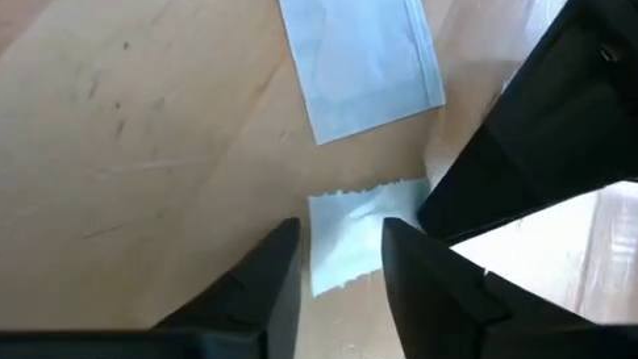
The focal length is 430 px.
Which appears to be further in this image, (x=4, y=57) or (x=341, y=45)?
(x=341, y=45)

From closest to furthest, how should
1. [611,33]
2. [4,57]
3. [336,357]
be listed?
[4,57]
[611,33]
[336,357]

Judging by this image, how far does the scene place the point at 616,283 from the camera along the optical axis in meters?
0.24

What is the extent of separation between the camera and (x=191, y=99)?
0.10m

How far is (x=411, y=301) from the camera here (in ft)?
0.28

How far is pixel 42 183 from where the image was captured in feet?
0.25

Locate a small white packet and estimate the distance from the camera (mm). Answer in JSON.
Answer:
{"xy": [354, 230], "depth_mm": 123}

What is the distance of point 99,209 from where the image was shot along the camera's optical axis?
0.273ft

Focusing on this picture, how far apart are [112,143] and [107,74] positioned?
14 mm

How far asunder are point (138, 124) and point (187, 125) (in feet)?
0.03

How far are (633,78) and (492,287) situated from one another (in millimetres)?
66

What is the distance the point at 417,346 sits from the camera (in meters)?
0.08

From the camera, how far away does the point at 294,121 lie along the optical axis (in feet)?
0.37

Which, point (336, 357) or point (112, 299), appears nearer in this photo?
point (112, 299)

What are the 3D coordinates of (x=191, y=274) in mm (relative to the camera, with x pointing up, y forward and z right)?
(-21, 94, -28)

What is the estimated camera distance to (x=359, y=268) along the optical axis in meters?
0.12

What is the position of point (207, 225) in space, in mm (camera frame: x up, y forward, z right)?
(-10, 96, -25)

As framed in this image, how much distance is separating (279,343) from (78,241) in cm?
4.3
